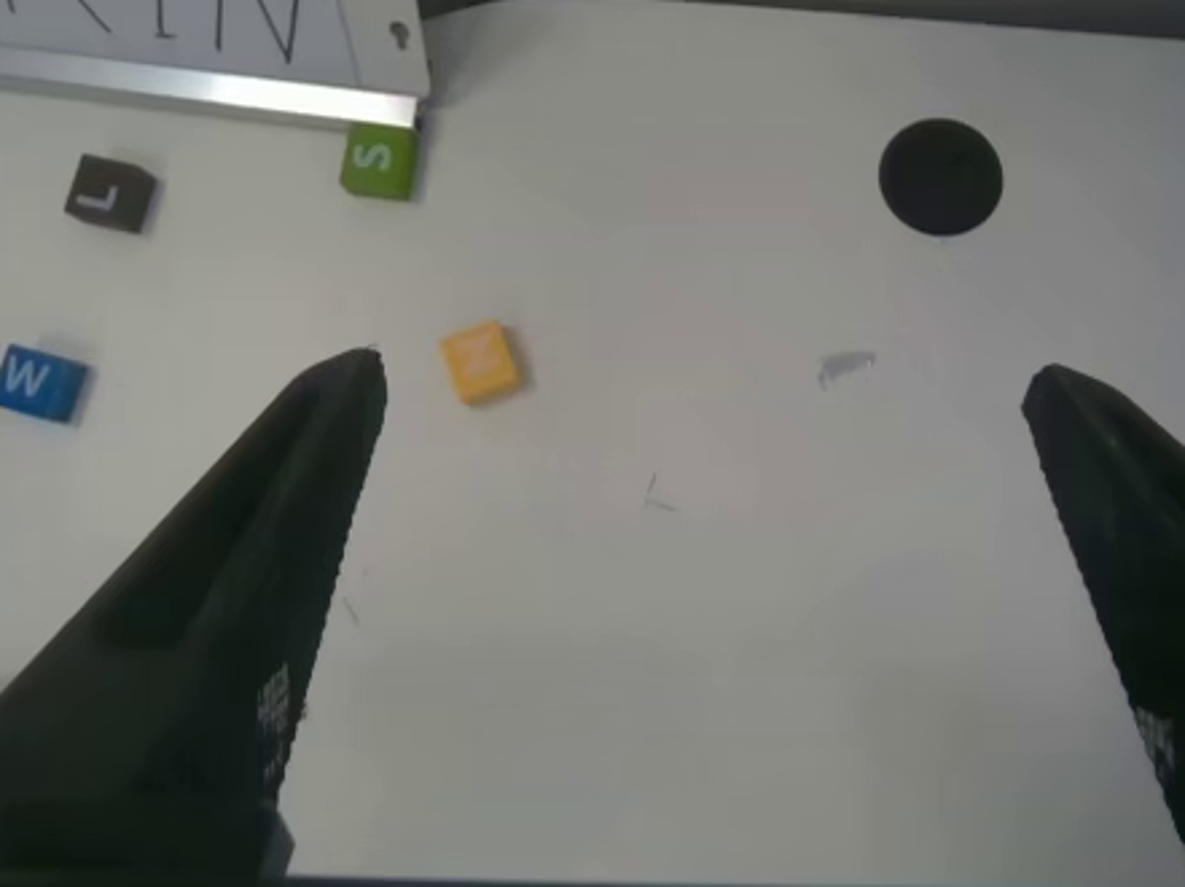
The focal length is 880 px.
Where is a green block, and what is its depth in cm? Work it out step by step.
Pixel: (377, 176)
Endpoints: (344, 156), (416, 165)
Size in pixels = √((416 - 344)² + (165 - 156)²) = 73 px
Actual size ≈ 3.4 cm
Distance from the camera = focal length × actual size / size in pixels = 880 × 3.4 / 73 = 41.0 cm
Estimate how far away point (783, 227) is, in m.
0.415
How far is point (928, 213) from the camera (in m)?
0.415
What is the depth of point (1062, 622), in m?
0.390
